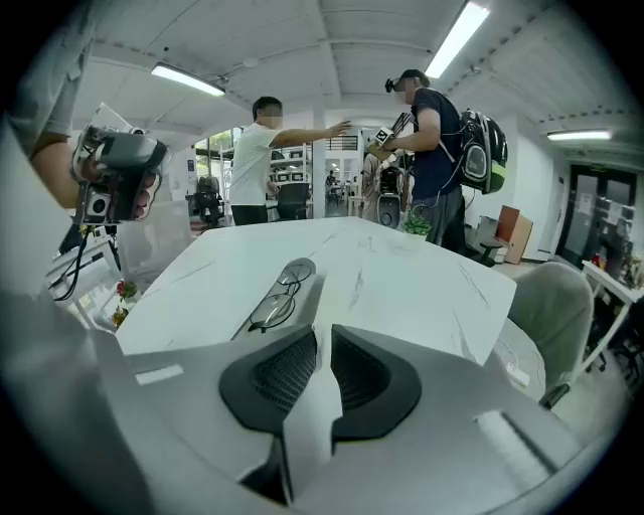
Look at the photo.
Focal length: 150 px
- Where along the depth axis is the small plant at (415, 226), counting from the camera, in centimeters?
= 33.5
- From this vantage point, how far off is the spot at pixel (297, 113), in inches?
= 107.6
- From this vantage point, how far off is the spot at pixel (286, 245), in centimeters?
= 40.1
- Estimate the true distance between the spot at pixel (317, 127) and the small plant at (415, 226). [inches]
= 137.7
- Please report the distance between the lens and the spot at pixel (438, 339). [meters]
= 0.133
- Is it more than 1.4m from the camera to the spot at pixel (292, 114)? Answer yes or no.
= yes
